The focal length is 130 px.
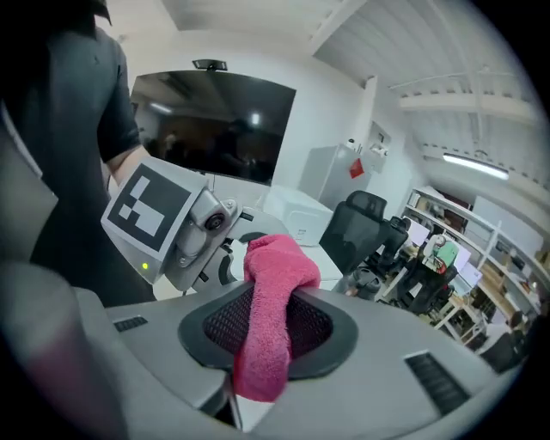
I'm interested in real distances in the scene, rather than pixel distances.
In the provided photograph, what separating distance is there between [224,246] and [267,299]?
0.063 m

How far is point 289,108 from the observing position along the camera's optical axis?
0.687 metres

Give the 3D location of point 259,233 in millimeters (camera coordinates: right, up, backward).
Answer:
(-13, -15, -130)

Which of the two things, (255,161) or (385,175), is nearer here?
(255,161)

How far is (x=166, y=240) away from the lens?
0.250 feet

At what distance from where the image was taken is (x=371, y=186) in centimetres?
158.2

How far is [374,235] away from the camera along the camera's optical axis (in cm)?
79.7

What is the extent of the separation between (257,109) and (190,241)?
903mm

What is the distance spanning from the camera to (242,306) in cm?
7.5

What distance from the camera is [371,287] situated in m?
0.275

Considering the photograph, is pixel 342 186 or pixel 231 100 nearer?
pixel 231 100

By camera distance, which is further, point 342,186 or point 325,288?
point 342,186

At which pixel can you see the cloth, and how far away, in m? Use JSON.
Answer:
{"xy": [276, 283], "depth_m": 0.085}

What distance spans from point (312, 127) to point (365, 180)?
85.9 centimetres

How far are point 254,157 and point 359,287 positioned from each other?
2.806ft

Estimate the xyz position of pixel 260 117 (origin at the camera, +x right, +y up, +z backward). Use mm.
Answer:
(-67, 634, -693)

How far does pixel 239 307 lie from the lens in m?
0.072

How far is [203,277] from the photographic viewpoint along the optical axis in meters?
0.107
